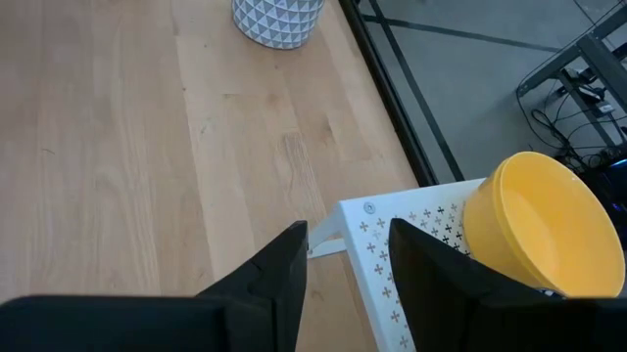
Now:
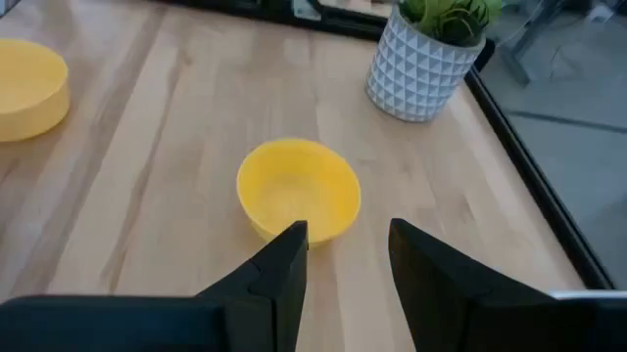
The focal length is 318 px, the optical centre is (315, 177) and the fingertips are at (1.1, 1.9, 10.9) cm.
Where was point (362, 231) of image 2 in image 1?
[227, 162]
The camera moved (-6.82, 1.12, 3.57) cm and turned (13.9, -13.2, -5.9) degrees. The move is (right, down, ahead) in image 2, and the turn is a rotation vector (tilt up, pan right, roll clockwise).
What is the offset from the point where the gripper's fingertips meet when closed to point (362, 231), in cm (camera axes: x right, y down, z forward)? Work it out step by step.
In image 1: (227, 162)
Lens distortion: small
Corrected for the turn = (227, 162) rotated by (-13.9, 13.2, 5.9) degrees = (300, 234)
Shift in x = 300 - 362 = -62 px
Pixels from centre = 300 - 315 = -15 px
Depth = (focal length * move right - pixels from centre * move ahead) / shift = (318 * (-6.82) - (-15) * 3.57) / (-62) = (-2168.76 - (-53.55)) / (-62) = -2115.21 / (-62) = 34.1 cm
Right of the camera = (x - centre x) * depth / focal length = (362 - 315) * 34.1 / 318 = 5.0 cm
Down from the camera = (y - centre y) * depth / focal length = (231 - 177) * 34.1 / 318 = 5.8 cm
From the fingertips = (right, down, depth) - fingertips = (5.0, 5.8, 34.1) - (1.1, 1.9, 10.9) = (3.9, 3.9, 23.2) cm
Would the fingertips close on that exact spot? no
